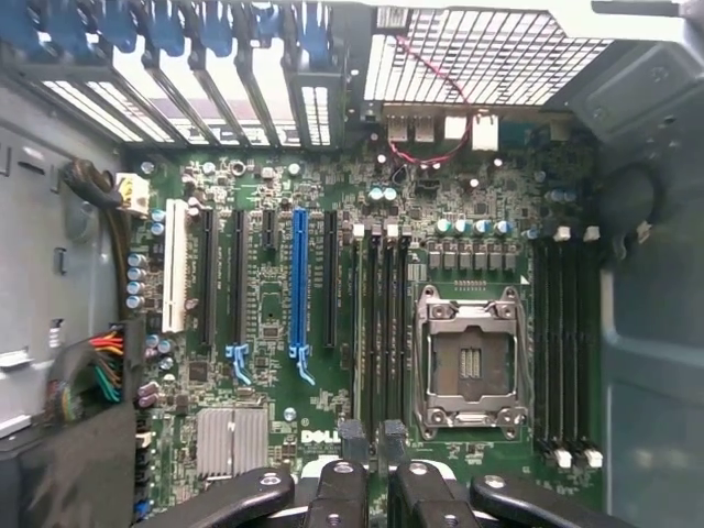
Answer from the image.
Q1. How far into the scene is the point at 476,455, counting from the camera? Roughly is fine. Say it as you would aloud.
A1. Twenty-nine centimetres.

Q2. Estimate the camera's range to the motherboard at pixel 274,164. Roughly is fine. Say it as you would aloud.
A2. Thirty centimetres.

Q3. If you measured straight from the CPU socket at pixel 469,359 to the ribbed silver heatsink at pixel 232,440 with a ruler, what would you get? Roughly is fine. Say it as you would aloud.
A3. Seventeen centimetres.

